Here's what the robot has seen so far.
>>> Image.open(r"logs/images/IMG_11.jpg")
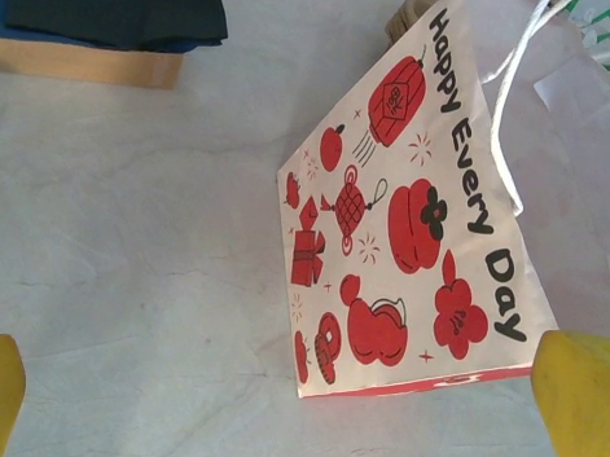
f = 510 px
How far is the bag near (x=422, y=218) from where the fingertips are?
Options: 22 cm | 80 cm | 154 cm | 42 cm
22 cm
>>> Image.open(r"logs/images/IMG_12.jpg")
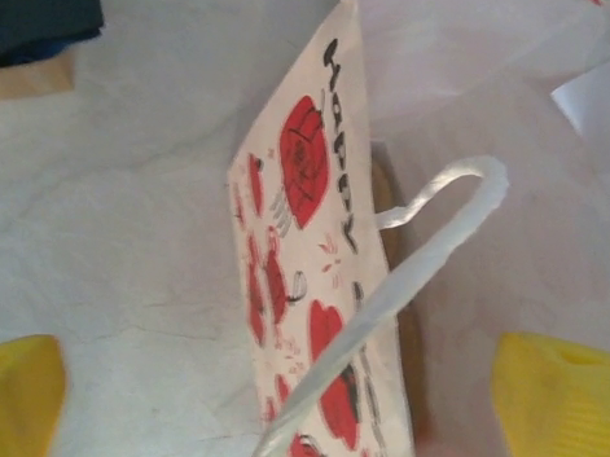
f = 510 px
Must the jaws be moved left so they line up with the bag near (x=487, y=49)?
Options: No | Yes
No
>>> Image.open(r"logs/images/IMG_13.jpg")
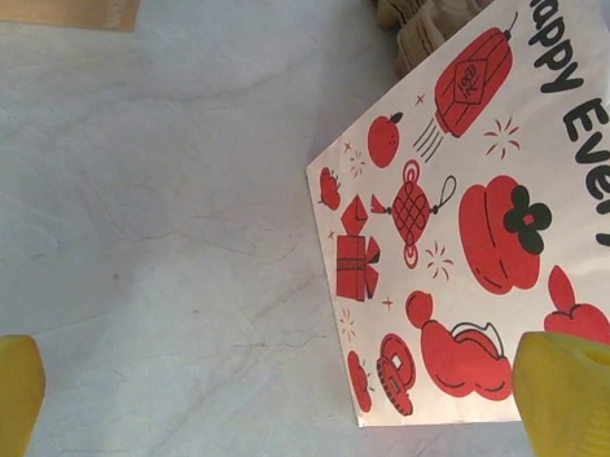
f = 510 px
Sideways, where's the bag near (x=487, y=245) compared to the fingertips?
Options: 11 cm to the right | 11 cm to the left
11 cm to the right
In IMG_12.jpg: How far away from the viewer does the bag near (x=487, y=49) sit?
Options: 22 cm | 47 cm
22 cm
